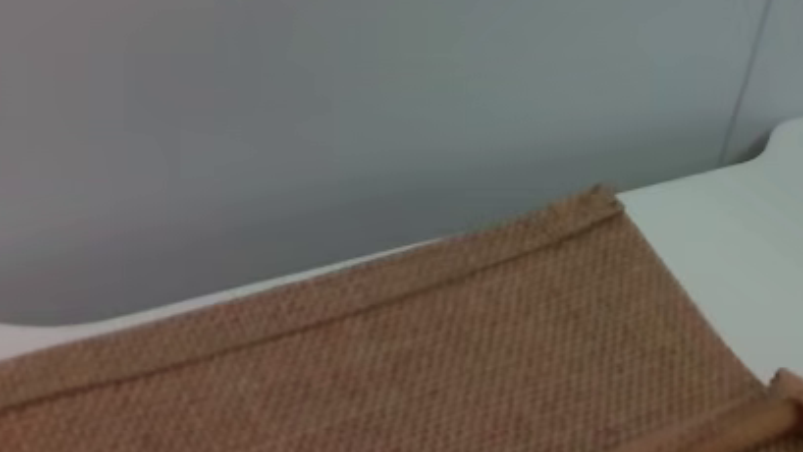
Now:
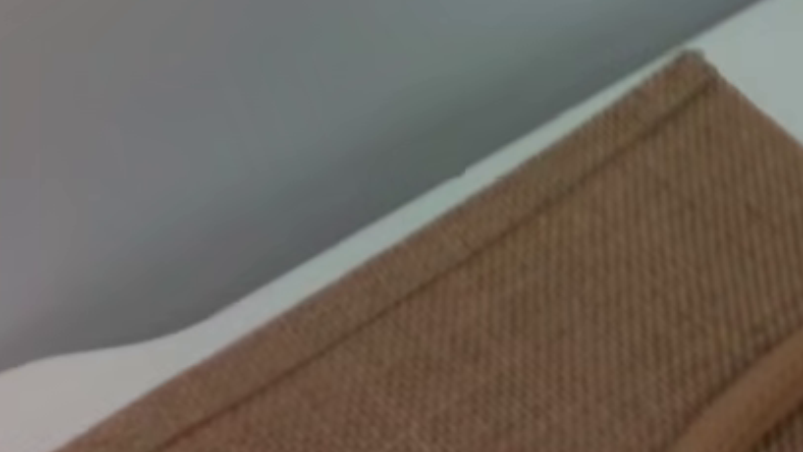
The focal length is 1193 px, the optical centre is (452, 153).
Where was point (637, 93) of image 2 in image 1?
[551, 210]
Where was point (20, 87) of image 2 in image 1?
[1, 52]
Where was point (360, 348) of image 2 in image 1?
[248, 362]
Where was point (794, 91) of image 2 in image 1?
[687, 255]
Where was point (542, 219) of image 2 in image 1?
[441, 294]
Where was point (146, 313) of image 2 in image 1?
[44, 303]
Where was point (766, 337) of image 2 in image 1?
[617, 440]
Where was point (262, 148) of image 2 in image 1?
[198, 177]
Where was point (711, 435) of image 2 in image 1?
out of view
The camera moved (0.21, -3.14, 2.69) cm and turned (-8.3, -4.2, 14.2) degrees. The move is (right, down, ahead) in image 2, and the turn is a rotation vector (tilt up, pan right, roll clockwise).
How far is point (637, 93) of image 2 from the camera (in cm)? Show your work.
Same point in image 1: (551, 210)
Lens distortion: small
Corrected for the turn = (551, 210) rotated by (8.3, 4.2, -14.2) degrees = (629, 1)
Shift in y = 1 − 93 = -92 px
Pixels from centre = 1 − 153 = -152 px
Depth = (focal length × move down − pixels from centre × move ahead) ÷ shift = (1193 × (-3.14) − (-152) × 2.69) ÷ (-92) = (-3746.02 − (-408.88)) ÷ (-92) = -3337.14 ÷ (-92) = 36.3 cm
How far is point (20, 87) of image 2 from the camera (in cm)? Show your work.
Same point in image 1: (1, 52)
Lens distortion: small
Corrected for the turn = (1, 52) rotated by (8.3, 4.2, -14.2) degrees = (59, -16)
Shift in y = -16 − 87 = -103 px
Pixels from centre = -16 − 153 = -169 px
Depth = (focal length × move down − pixels from centre × move ahead) ÷ shift = (1193 × (-3.14) − (-169) × 2.69) ÷ (-103) = (-3746.02 − (-454.61)) ÷ (-103) = -3291.41 ÷ (-103) = 32.0 cm
